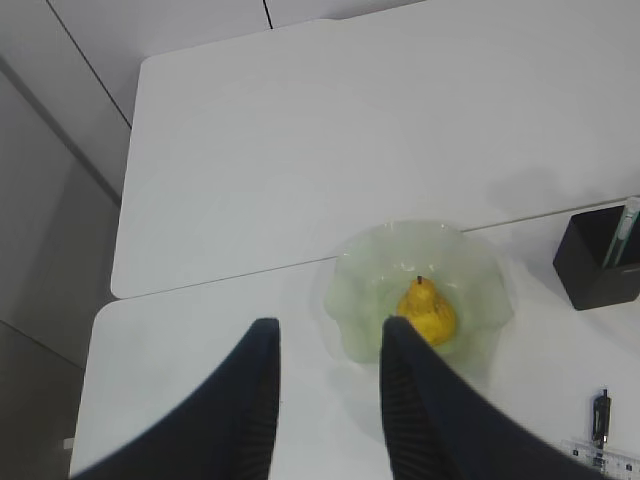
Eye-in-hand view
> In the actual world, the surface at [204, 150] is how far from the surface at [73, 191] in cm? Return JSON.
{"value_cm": 58.9}
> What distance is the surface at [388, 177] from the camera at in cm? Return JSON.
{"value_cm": 78.2}
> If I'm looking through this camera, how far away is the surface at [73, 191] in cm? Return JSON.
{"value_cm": 128.9}
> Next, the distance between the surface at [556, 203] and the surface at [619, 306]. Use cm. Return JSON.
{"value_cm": 16.6}
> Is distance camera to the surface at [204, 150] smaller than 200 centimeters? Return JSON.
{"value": true}
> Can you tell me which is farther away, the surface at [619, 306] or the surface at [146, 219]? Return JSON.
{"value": "surface at [146, 219]"}
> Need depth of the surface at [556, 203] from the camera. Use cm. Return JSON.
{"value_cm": 70.2}
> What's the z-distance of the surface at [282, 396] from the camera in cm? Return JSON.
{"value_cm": 60.8}
